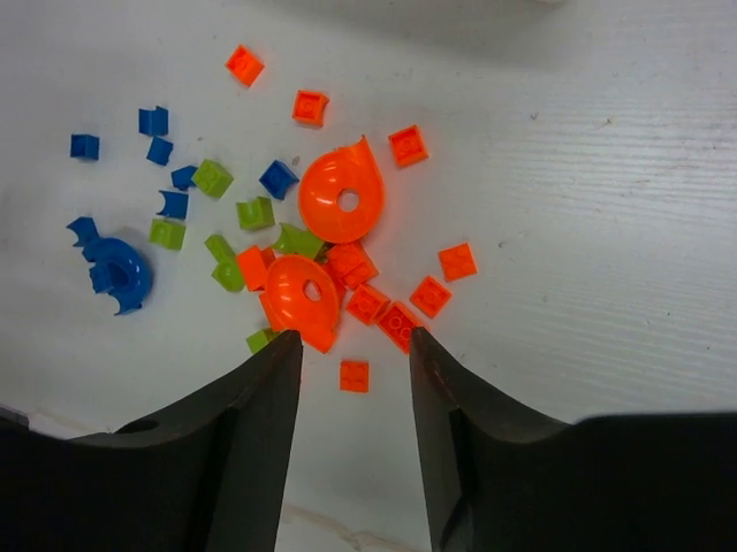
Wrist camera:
Prompt: Thinking about their actual sizes, which is smaller, the large orange rounded lego at column 347, row 169 or the small orange cube at column 408, row 148?
Response: The small orange cube.

Prompt: Seen in the photo, is the small orange cube at column 408, row 148 positioned left or right of the small blue lego at column 278, row 178?
Response: Right.

